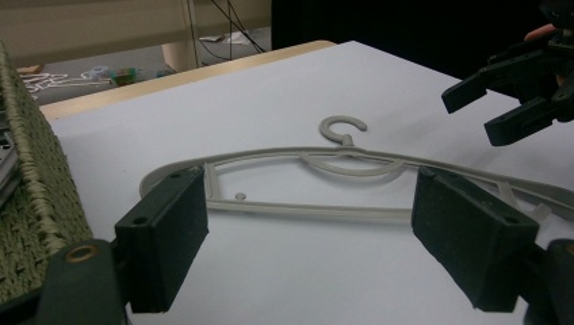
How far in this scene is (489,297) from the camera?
0.07m

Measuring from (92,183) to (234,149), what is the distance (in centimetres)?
15.3

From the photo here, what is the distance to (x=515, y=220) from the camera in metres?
0.07

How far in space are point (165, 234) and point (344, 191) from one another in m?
0.26

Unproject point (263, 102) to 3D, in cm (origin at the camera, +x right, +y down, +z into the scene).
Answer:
(-3.6, -9.2, 44.9)

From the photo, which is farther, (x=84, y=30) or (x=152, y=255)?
(x=84, y=30)

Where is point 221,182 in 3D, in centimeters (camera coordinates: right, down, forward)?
(-7.0, 2.1, 31.3)

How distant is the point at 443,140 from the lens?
392 mm

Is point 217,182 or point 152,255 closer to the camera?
point 152,255

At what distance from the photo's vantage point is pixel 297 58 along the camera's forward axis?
594 mm

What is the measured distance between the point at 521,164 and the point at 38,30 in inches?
68.03

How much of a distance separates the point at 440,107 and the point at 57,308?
0.51 meters

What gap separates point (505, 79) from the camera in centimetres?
27.8

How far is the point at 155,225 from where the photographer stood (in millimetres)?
67

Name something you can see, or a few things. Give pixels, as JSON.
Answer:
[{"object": "hanger", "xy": [339, 178]}]

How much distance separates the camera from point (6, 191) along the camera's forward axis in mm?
265

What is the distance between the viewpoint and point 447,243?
8.5 cm

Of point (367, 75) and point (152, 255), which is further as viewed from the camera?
point (367, 75)
